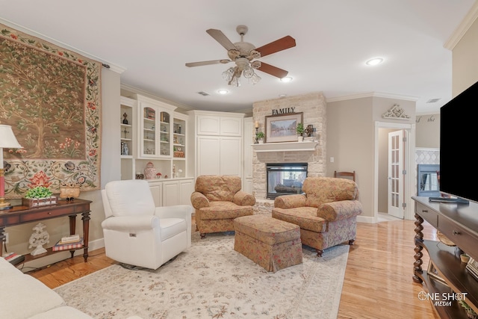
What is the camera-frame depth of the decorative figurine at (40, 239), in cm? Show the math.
Edges: (41, 223), (32, 255)
Physical size across the view: about 36.7 cm
Size in the image = sqrt((41 - 32)^2 + (255 - 223)^2) = 33 px
Focal length: about 220 px
Depth = focal length * physical size / size in the image = 220 * 36.7 / 33 = 244.7 cm
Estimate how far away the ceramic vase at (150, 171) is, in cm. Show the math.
Edges: (150, 161), (150, 179)
Physical size across the view: about 35.4 cm
Size in the image = 179 - 161 = 18 px
Depth = focal length * physical size / size in the image = 220 * 35.4 / 18 = 432.7 cm
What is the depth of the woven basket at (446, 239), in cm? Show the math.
Edges: (436, 231), (455, 246)
Physical size across the view: about 20.1 cm
Size in the image = sqrt((455 - 436)^2 + (246 - 231)^2) = 24 px
Depth = focal length * physical size / size in the image = 220 * 20.1 / 24 = 184.2 cm
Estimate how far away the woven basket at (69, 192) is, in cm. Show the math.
Edges: (60, 192), (80, 191)
Physical size across the view: about 23.1 cm
Size in the image = sqrt((80 - 60)^2 + (192 - 191)^2) = 20 px
Depth = focal length * physical size / size in the image = 220 * 23.1 / 20 = 254.1 cm
